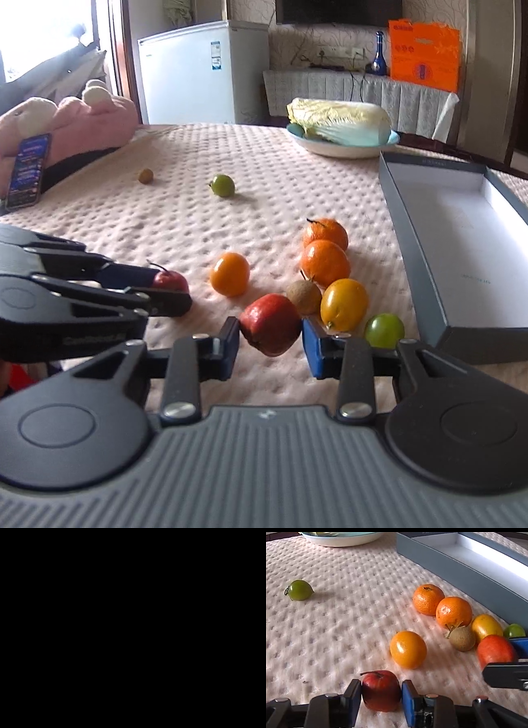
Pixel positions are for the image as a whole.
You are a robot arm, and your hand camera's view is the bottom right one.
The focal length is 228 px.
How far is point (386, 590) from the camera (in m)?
0.305
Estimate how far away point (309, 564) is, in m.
0.374
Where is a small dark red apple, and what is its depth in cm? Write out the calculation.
Position in the image: (381, 690)
Edge pixels: (379, 670), (383, 712)
Span in the image = √((383 − 379)² + (712 − 670)²) = 42 px
Actual span ≈ 3.0 cm
Distance = focal length × actual span / span in the image = 228 × 3.0 / 42 = 16.3 cm
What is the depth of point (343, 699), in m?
0.114
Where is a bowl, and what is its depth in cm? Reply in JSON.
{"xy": [349, 537], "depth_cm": 40.8}
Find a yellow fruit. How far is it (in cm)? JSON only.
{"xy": [487, 626], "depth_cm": 20.7}
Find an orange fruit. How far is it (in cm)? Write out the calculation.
Position in the image: (408, 649)
Edge pixels: (408, 630), (408, 669)
Span in the image = 669 − 630 = 39 px
Actual span ≈ 3.3 cm
Distance = focal length × actual span / span in the image = 228 × 3.3 / 39 = 19.3 cm
